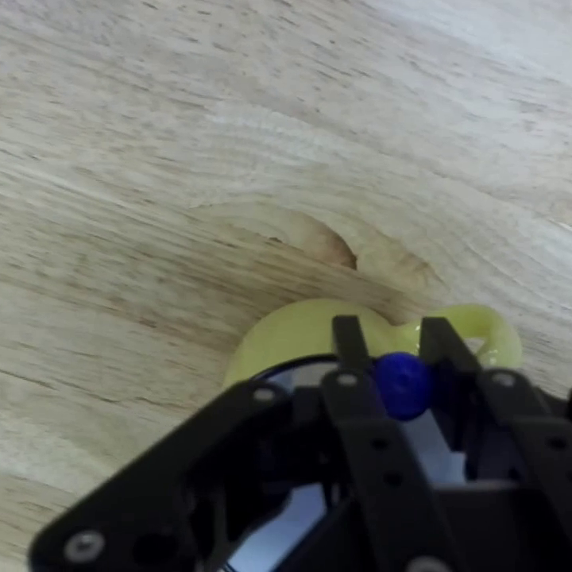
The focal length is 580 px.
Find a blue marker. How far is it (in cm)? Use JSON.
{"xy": [404, 387], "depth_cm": 14.8}
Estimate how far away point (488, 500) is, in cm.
9.4
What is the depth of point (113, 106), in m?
0.24
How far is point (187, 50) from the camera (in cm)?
23.4
